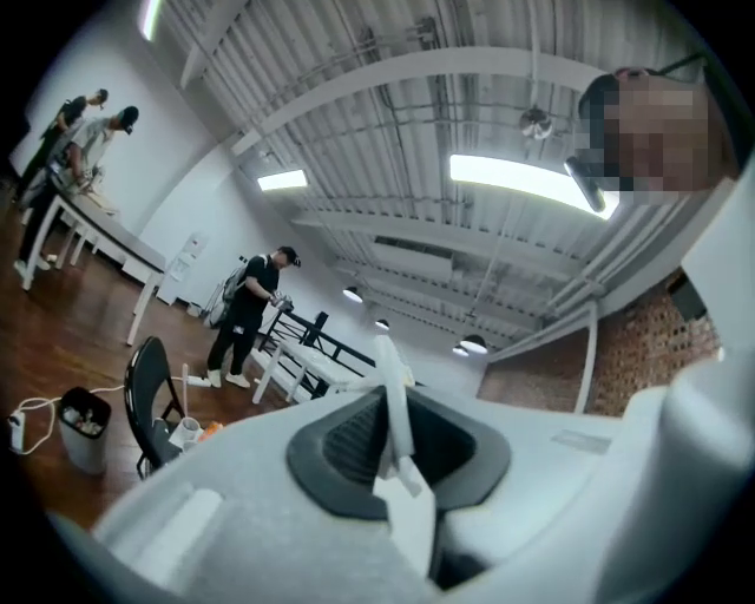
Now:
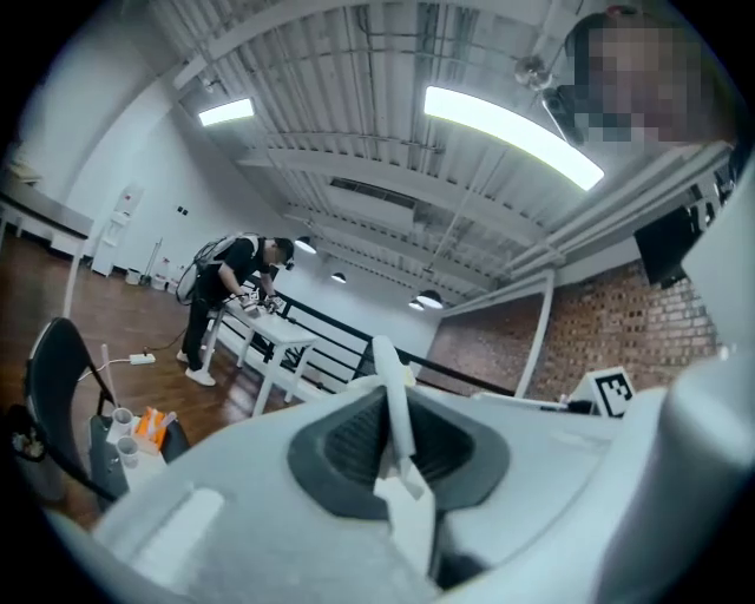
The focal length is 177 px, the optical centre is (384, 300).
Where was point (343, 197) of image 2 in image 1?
[386, 252]
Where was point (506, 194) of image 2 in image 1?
[537, 234]
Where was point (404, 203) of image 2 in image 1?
[442, 254]
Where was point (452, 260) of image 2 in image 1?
[494, 302]
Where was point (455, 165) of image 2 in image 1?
[485, 215]
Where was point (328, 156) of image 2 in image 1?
[371, 217]
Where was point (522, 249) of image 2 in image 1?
[561, 285]
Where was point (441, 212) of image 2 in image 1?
[478, 259]
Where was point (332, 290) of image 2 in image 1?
[375, 337]
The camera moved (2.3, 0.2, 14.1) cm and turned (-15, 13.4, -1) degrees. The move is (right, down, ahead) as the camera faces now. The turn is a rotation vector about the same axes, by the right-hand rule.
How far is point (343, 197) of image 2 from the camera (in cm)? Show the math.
Same point in image 1: (386, 252)
Lens distortion: too large to triangulate
Estimated depth ≈ 231.7 cm
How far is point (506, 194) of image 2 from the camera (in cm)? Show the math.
Same point in image 1: (537, 234)
Lens distortion: too large to triangulate
Estimated depth ≈ 151.6 cm
